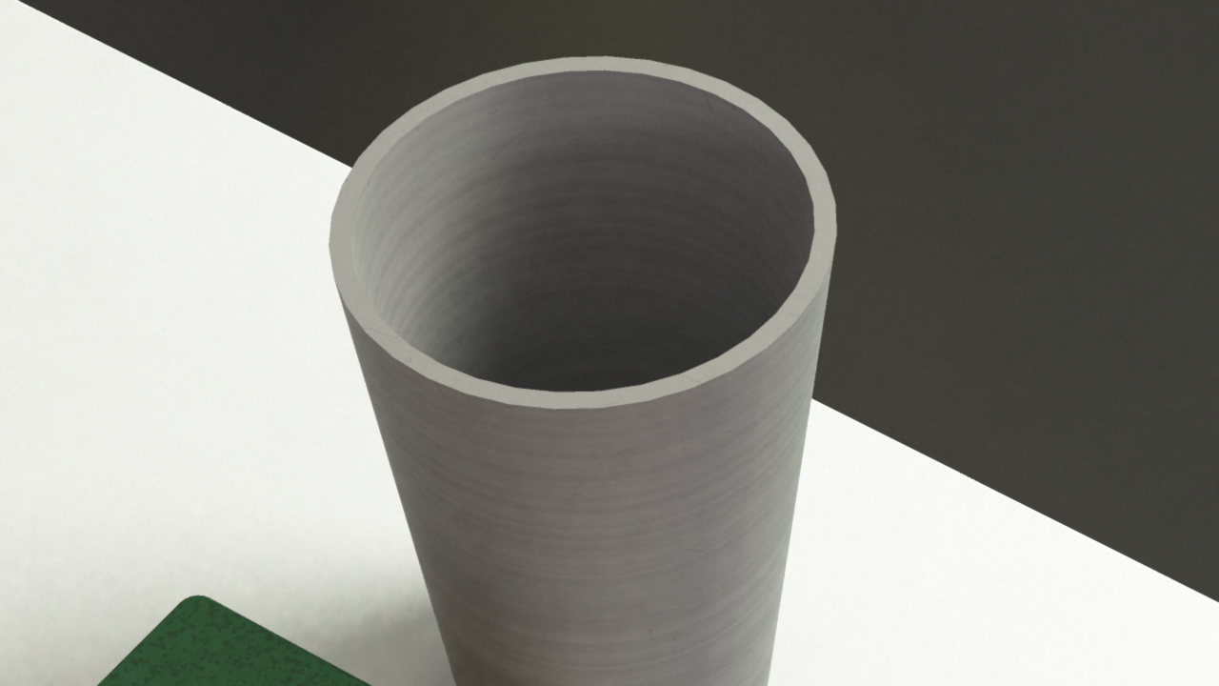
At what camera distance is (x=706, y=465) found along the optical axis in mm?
477

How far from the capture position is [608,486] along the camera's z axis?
0.474m

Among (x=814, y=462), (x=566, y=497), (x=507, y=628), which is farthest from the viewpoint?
(x=814, y=462)

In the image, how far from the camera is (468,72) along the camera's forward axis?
5.182 feet

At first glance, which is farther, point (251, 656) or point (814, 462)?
point (814, 462)

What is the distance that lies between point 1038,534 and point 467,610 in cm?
10.7

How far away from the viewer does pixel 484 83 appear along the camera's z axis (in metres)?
0.506

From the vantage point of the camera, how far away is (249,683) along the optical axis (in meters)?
0.514

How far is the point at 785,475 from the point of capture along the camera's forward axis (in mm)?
499

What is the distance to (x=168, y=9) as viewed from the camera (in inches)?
63.76

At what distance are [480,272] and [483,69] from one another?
1064 mm

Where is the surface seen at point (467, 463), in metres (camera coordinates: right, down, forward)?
(-0.019, 0.016, 0.477)

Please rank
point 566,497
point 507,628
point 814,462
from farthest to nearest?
point 814,462 > point 507,628 > point 566,497

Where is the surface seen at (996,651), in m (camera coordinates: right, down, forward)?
(0.060, 0.048, 0.552)

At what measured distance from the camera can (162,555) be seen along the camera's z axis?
574 millimetres

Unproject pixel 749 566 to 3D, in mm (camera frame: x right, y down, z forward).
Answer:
(20, 32, 505)

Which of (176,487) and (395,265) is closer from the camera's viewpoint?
(395,265)

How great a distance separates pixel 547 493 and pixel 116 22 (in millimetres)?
1170

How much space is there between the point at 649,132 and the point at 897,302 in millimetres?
962

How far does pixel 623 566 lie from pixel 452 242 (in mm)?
58

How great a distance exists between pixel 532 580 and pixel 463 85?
71 mm

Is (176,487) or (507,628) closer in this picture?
(507,628)

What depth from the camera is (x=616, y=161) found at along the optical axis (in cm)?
51.7
